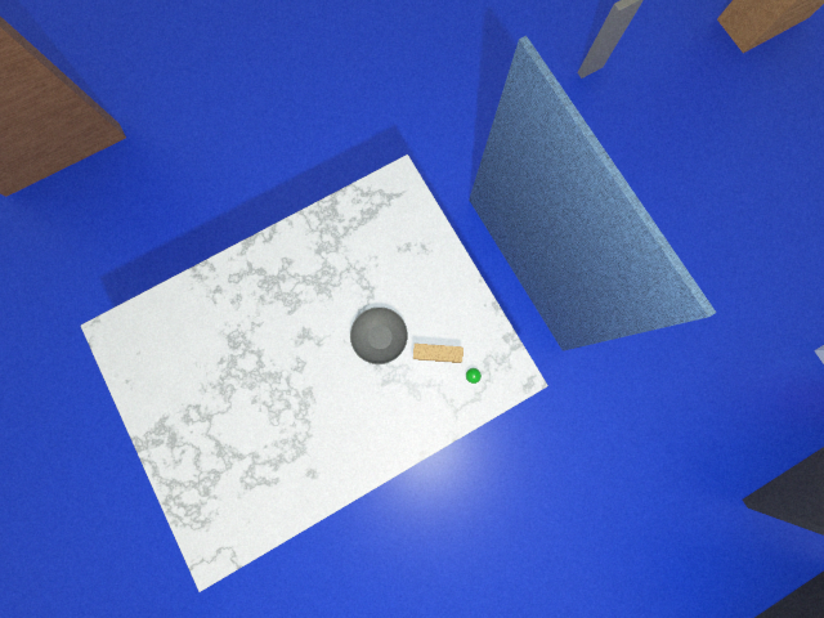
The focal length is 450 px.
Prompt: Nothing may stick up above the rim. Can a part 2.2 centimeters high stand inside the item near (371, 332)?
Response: yes

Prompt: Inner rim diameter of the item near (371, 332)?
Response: approximately 14.0 centimeters

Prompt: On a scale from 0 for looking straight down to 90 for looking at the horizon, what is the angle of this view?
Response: approximately 10°

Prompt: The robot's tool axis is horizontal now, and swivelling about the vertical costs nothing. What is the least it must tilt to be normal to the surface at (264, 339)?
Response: approximately 90°

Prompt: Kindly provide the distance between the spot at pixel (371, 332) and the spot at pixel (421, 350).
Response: approximately 15.0 centimeters

